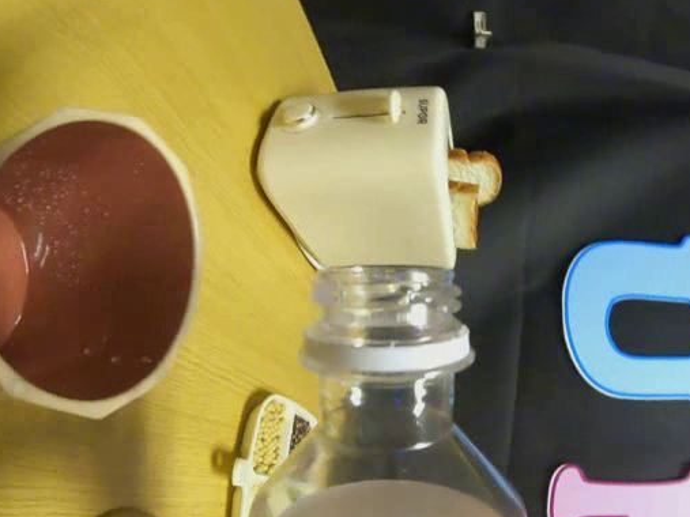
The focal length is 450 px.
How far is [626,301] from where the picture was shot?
2.001 ft

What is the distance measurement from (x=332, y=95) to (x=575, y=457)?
0.61 m

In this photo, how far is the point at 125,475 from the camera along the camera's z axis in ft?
0.65

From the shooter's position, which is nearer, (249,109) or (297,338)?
(249,109)

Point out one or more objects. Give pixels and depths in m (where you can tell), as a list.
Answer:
- bottle (391,495): 0.075 m
- cup (37,264)
- cream toaster (359,180): 0.348 m

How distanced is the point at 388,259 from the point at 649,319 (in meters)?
0.46

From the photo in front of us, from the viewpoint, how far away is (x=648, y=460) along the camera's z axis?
484 mm

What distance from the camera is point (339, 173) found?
0.35 m

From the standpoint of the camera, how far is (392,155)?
0.33 m

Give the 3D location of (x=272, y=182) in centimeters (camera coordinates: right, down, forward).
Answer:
(-6.0, -7.4, 36.9)

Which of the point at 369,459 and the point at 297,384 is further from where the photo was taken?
the point at 297,384

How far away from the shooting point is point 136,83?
0.24 m

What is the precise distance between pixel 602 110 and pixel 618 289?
48.1 cm

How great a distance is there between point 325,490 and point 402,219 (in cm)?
32.9

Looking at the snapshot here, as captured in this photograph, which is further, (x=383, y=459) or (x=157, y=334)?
(x=157, y=334)

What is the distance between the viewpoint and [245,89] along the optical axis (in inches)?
15.71

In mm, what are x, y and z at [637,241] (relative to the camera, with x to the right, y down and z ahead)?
(493, -63, 653)

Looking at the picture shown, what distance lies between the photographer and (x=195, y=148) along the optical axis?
12.55 inches
